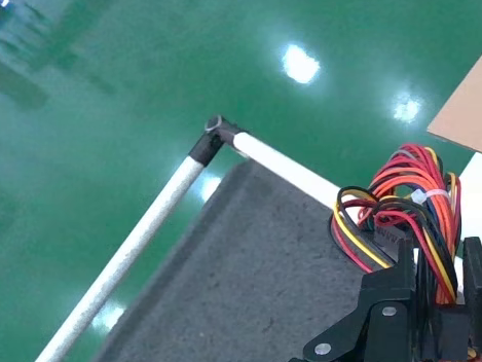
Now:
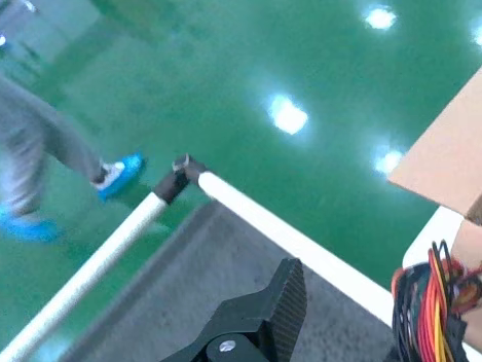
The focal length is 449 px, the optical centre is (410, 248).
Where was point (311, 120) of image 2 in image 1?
[327, 70]
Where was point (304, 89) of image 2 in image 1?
[317, 37]
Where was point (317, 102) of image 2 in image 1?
[330, 50]
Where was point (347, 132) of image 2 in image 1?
[366, 79]
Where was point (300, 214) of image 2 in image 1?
[323, 167]
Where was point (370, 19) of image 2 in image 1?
out of view
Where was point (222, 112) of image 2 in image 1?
[235, 65]
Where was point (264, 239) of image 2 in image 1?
[303, 197]
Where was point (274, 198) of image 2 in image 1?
[296, 153]
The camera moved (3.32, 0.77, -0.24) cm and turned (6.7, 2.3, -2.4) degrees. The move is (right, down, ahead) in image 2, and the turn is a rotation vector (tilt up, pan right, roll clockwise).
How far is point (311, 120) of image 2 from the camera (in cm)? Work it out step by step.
Match in image 1: (327, 70)
Lens distortion: small
Without the rotation = (327, 70) rotated by (-6.7, -2.3, 2.4) degrees = (318, 124)
Parallax in x = 318 - 311 = 7 px, too small to triangulate
Depth ≈ 189.5 cm
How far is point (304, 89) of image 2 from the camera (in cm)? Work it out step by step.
Match in image 1: (317, 37)
Lens distortion: small
Without the rotation = (317, 37) rotated by (-6.7, -2.3, 2.4) degrees = (310, 93)
Parallax in x = 310 - 304 = 6 px, too small to triangulate
Depth ≈ 198.0 cm
